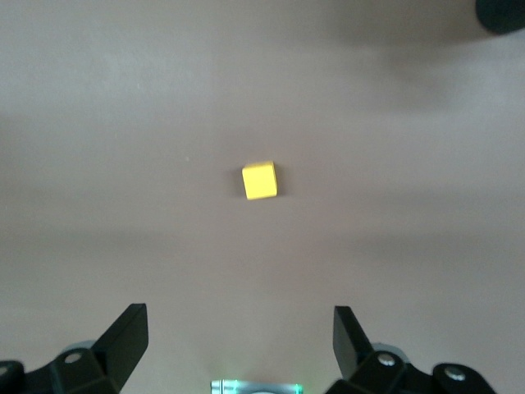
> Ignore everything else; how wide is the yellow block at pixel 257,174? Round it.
5 cm
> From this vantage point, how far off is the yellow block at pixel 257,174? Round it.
51 cm
